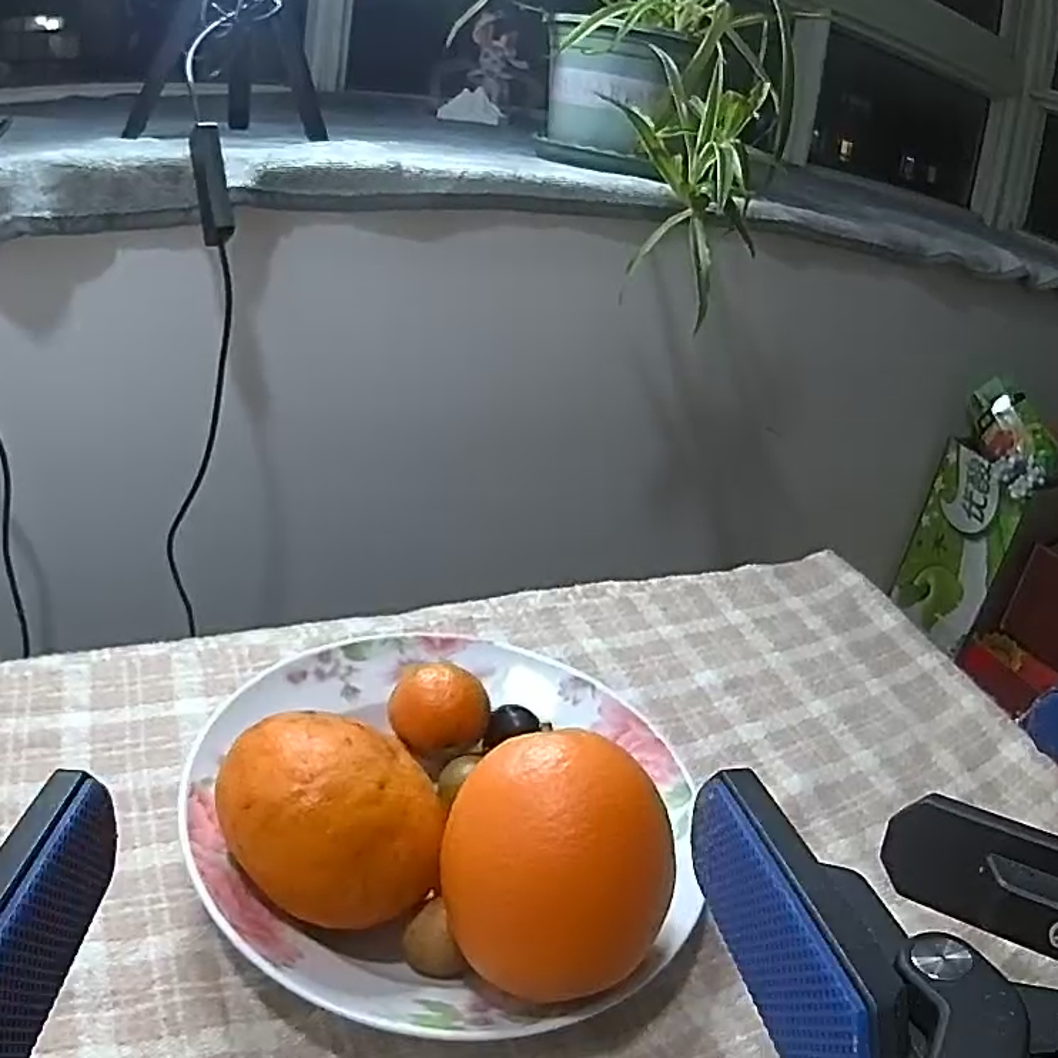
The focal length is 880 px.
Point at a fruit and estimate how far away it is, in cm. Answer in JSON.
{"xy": [439, 707], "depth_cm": 31.4}
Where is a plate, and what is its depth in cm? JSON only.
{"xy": [352, 978], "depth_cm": 23.4}
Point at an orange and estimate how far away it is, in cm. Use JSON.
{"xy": [559, 836], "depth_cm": 21.1}
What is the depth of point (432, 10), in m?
1.099
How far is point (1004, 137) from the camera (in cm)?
151.7
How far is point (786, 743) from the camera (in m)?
0.370
